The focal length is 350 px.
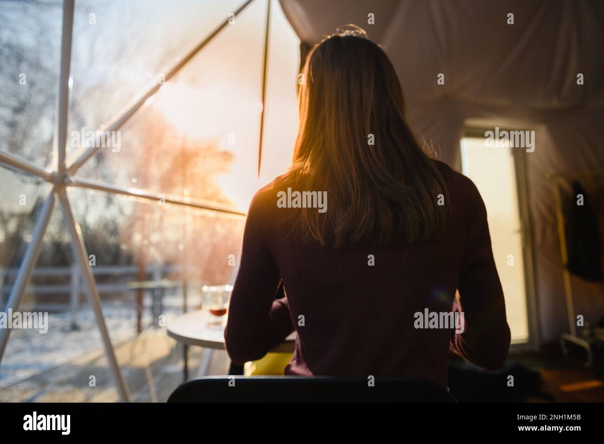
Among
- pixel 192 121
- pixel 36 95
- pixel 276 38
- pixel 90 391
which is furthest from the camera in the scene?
pixel 276 38

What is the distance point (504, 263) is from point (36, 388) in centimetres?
381

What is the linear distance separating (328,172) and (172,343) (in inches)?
69.5

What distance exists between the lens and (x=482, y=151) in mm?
3686

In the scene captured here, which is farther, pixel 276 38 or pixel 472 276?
pixel 276 38

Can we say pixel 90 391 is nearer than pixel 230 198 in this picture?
Yes

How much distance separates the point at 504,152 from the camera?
12.3 feet

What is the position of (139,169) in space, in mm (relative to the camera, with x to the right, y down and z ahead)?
(-834, -268, 1811)

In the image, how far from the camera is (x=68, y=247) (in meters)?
1.59

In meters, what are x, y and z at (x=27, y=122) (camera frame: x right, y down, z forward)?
(-1.07, -0.39, 1.38)

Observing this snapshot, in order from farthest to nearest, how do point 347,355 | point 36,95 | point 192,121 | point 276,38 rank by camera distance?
1. point 276,38
2. point 192,121
3. point 36,95
4. point 347,355

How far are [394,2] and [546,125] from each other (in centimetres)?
231

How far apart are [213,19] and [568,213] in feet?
11.8

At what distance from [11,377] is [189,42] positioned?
1776mm

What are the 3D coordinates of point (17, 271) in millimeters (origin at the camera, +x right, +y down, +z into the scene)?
(-1062, 185, 1320)

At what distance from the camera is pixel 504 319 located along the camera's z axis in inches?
28.4

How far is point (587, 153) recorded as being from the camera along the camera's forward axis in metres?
3.65

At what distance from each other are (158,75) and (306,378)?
183 cm

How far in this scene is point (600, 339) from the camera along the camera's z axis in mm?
3068

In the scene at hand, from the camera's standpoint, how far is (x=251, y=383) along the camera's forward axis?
44 centimetres

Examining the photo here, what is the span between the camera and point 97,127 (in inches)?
64.3

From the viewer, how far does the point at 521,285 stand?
3648 millimetres

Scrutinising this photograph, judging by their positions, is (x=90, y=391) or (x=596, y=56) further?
(x=596, y=56)
